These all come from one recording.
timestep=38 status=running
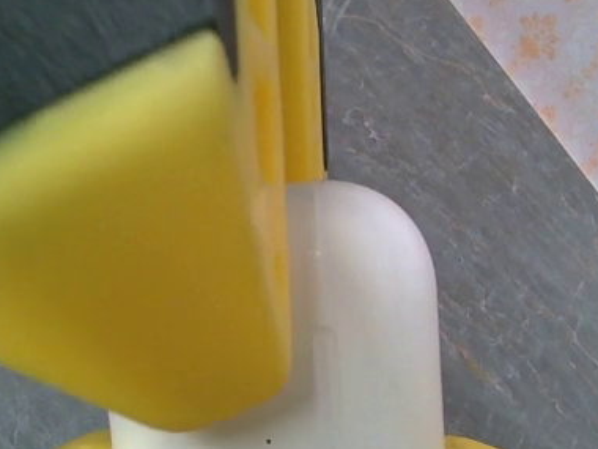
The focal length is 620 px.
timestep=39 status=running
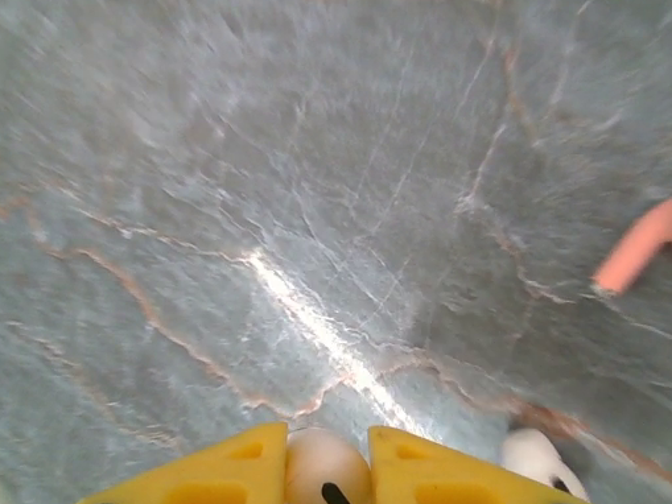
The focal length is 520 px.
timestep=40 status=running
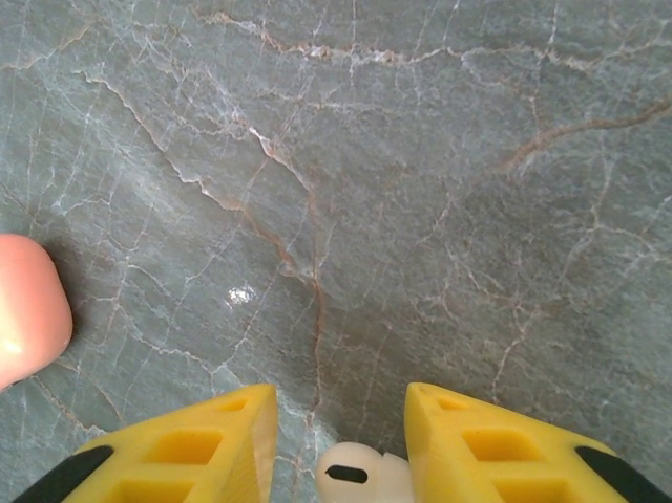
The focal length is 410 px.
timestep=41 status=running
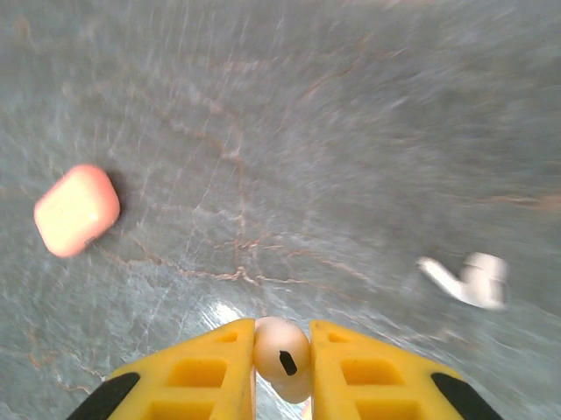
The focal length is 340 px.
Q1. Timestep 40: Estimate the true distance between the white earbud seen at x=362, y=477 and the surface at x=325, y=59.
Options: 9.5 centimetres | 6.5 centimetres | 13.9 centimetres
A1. 9.5 centimetres

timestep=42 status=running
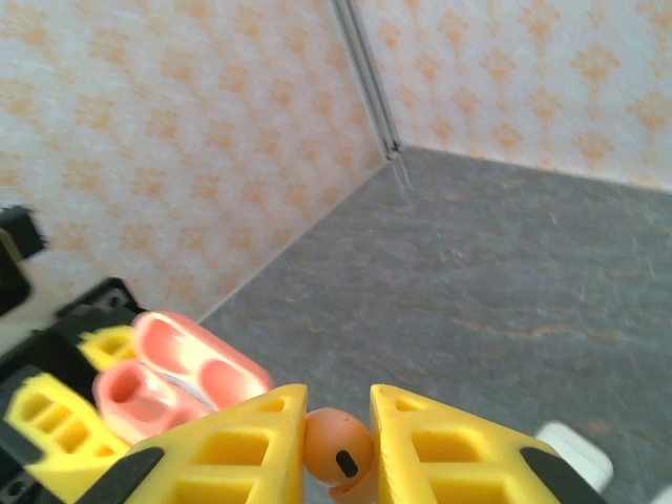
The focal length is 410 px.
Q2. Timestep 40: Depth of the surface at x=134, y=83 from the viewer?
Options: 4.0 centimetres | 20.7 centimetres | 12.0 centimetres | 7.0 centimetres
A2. 12.0 centimetres

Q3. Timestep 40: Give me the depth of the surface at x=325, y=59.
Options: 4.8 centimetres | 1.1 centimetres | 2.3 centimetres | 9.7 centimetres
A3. 9.7 centimetres

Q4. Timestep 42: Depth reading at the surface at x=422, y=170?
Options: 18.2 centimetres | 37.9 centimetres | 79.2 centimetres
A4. 79.2 centimetres

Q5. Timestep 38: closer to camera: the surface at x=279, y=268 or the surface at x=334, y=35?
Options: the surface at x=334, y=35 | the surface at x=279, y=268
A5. the surface at x=279, y=268

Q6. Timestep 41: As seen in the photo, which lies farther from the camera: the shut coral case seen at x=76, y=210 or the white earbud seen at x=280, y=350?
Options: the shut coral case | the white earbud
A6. the shut coral case

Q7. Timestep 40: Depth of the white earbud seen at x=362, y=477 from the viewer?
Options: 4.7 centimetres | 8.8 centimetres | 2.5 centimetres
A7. 8.8 centimetres

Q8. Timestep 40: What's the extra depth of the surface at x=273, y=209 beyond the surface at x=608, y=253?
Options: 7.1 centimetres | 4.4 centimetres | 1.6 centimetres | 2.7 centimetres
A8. 2.7 centimetres

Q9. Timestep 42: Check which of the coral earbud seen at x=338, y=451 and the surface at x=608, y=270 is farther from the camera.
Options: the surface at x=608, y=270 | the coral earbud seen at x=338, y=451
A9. the surface at x=608, y=270

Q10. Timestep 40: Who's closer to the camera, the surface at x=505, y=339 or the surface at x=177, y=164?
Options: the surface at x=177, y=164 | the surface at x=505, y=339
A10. the surface at x=505, y=339

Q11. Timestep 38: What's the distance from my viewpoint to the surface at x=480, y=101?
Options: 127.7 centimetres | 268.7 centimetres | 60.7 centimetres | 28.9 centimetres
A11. 60.7 centimetres

